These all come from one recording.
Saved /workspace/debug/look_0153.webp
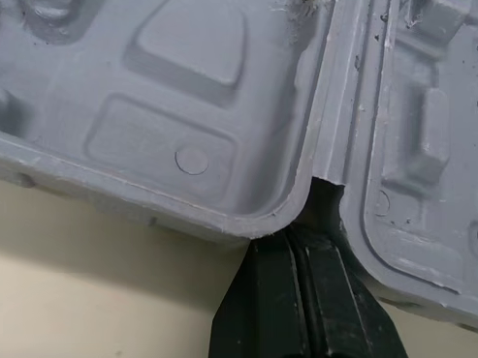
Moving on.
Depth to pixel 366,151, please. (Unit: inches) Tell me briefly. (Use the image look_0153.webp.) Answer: The depth is 3.4 in.
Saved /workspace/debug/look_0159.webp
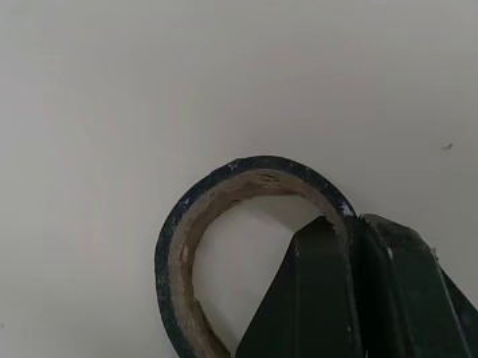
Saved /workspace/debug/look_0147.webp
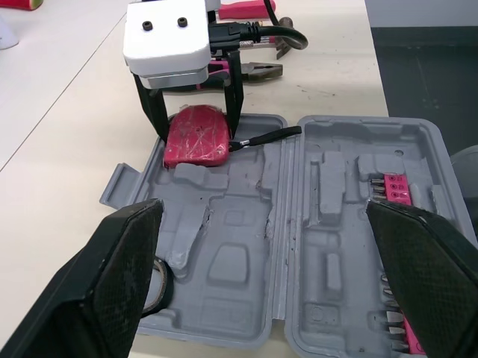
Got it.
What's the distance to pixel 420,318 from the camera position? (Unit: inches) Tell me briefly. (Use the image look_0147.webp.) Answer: Close to 2.8 in.
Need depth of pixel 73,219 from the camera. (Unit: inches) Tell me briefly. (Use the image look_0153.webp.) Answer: Approximately 3.5 in.
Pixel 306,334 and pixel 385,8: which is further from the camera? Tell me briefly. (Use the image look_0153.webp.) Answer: The more distant is pixel 385,8.
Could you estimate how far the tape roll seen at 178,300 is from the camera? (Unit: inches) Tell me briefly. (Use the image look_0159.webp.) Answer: About 3.7 in from the camera.
